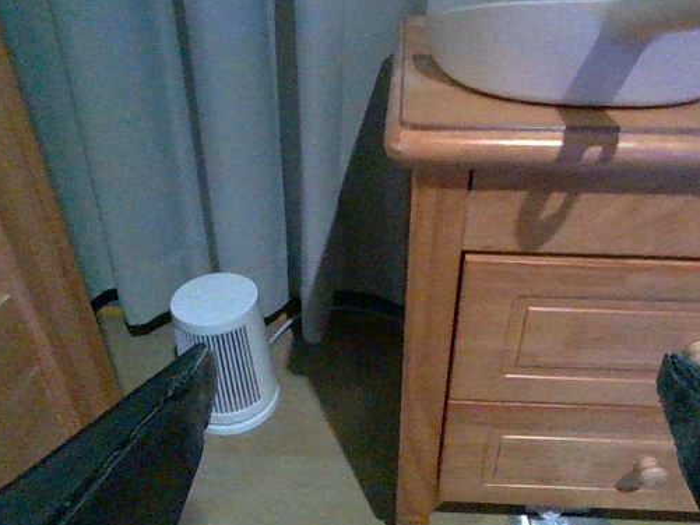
Checking: how far is the whole small white ribbed appliance seen at <227, 353> from my camera right now (cm)? No need to be exact.
73cm

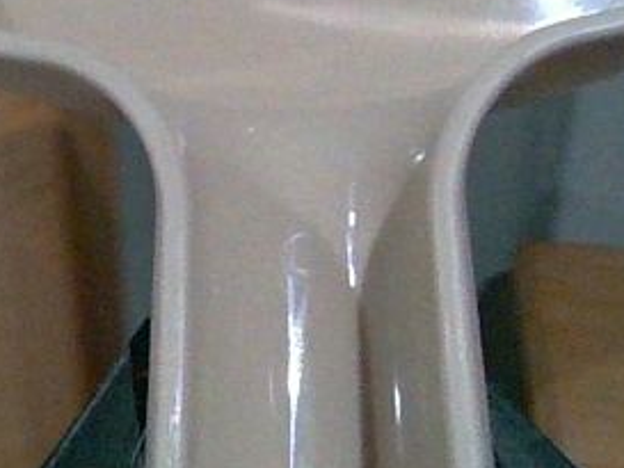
Checking: how far is the surface at <442, 453> from my camera right now (cm)? No need to be exact.
8cm

